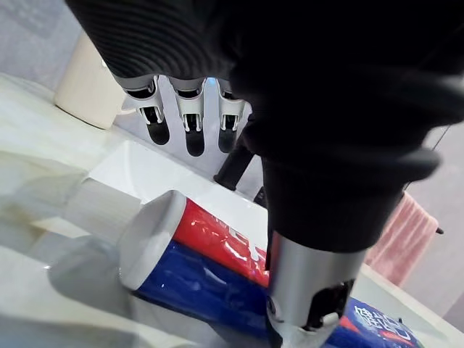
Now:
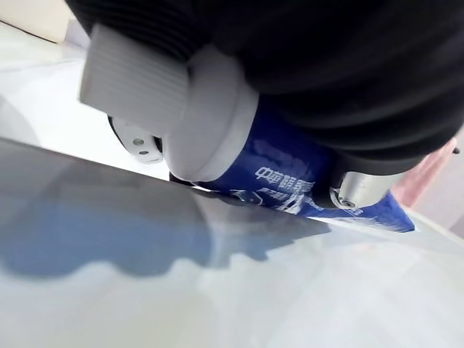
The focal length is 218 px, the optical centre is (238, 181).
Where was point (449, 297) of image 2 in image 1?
out of view
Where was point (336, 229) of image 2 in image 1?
hidden
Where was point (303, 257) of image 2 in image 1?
hidden
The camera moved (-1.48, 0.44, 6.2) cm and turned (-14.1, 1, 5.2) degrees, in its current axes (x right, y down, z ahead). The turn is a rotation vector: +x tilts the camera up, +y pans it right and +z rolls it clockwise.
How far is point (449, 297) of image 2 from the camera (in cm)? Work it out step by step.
Match in image 1: out of view, so can't triangulate
Depth ≈ 17.7 cm
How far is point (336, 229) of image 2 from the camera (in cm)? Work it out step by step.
Match in image 1: hidden, so can't triangulate
Depth ≈ 19.0 cm
